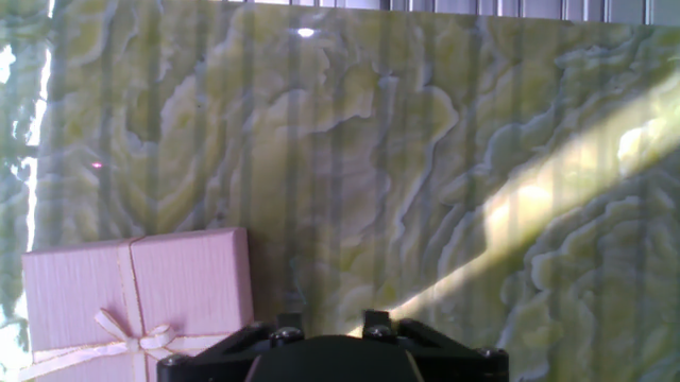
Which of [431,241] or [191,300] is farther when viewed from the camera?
[431,241]

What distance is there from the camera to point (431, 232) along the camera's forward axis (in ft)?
1.41

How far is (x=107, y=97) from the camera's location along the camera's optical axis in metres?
0.41

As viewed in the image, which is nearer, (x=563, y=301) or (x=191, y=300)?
(x=191, y=300)

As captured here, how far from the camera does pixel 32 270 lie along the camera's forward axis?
1.115 feet

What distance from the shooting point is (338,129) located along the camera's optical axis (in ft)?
1.40

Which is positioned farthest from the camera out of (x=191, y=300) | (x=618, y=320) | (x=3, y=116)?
(x=618, y=320)

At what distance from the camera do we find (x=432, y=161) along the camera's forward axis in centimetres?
43.1

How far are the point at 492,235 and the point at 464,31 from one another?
0.18 metres

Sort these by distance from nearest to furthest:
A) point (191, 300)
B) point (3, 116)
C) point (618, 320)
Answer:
1. point (191, 300)
2. point (3, 116)
3. point (618, 320)

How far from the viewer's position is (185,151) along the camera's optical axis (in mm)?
419

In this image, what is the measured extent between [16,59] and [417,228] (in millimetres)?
376

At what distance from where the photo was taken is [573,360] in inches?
17.21

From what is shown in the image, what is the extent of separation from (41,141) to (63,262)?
13.1 cm

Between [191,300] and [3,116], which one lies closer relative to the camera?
[191,300]

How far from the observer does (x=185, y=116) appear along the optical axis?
41.9 cm

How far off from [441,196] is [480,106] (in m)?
0.09

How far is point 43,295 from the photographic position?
0.34 meters

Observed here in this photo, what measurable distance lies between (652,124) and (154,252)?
442mm

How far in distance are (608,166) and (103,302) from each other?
434 mm

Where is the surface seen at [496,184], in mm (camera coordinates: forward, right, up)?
(434, 139, 2)

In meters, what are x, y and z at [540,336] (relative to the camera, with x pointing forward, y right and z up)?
(0.436, 0.178, -0.136)

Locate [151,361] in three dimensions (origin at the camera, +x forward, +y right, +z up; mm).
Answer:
(344, -137, -125)
